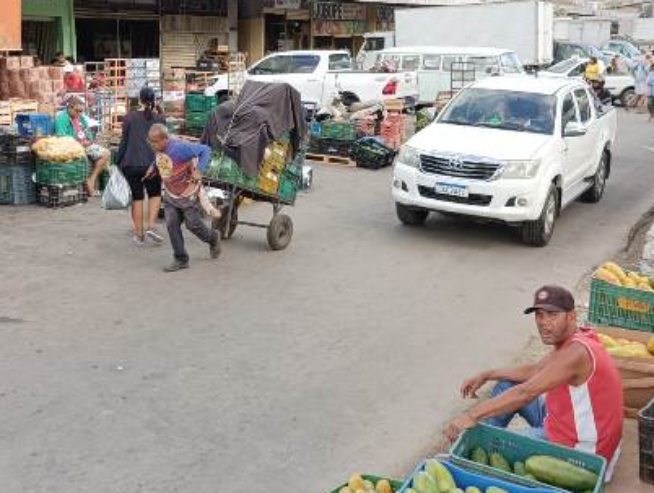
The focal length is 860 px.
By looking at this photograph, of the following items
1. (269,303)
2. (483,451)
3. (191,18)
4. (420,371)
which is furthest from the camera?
(191,18)

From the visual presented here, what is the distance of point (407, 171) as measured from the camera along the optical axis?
1052 cm

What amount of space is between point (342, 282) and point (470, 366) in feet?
7.94

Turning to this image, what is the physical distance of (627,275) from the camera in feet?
23.5

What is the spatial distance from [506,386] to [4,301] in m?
4.87

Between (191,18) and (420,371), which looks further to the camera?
(191,18)

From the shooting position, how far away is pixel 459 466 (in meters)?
3.96

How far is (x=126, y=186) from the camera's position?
10267 millimetres

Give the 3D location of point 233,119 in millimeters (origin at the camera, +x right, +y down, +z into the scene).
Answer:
(-1051, -1427, 9542)

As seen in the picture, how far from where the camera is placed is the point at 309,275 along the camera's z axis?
904 cm

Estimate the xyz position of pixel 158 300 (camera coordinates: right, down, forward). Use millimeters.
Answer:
(-1567, 497, 7968)

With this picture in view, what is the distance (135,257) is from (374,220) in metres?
3.63

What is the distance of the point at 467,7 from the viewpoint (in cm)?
2632

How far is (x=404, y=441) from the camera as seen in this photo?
17.7 ft

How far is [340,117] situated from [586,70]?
14.1 metres

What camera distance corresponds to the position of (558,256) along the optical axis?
1019 cm

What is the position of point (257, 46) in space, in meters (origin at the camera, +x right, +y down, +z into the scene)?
(-2.46, -7.13, 30.12)

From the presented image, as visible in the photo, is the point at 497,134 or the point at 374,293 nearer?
the point at 374,293

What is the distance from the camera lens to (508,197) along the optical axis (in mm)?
9901

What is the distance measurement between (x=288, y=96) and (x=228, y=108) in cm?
73

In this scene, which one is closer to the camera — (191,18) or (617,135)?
(617,135)

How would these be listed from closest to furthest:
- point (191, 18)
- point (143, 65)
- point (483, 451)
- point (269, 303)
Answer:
point (483, 451) < point (269, 303) < point (143, 65) < point (191, 18)

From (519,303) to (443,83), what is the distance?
14.9 meters
